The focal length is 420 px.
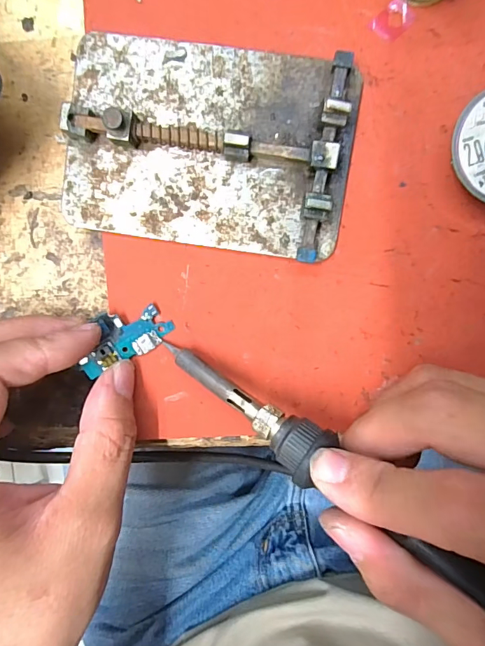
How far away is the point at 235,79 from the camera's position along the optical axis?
0.171 m

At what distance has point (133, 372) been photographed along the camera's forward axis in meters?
0.188

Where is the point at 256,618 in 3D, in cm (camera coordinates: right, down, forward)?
(0.9, 19.7, 28.1)

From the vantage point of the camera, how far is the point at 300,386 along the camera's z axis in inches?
7.32

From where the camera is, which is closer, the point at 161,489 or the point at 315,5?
the point at 315,5

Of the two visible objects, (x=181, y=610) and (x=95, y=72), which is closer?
(x=95, y=72)

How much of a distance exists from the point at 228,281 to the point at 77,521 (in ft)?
0.358

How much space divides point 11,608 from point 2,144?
0.598ft

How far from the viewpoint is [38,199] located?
190 mm

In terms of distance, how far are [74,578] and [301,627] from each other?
0.634 ft

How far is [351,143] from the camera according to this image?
0.172 m

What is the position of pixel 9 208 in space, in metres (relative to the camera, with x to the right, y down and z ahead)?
(-0.105, -0.052, 0.191)

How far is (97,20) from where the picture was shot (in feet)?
0.576

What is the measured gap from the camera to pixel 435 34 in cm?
16.8

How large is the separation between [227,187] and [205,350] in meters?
0.070

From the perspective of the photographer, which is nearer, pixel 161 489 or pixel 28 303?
pixel 28 303

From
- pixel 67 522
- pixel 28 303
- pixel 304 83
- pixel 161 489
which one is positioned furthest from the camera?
pixel 161 489

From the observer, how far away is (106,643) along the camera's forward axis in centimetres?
33.3

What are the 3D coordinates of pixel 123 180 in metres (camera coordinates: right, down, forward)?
(-0.050, -0.060, 0.178)

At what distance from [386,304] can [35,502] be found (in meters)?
0.158

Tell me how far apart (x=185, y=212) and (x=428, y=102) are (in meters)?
0.109

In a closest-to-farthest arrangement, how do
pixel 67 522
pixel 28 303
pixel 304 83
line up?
pixel 67 522 < pixel 304 83 < pixel 28 303

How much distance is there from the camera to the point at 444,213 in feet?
0.575
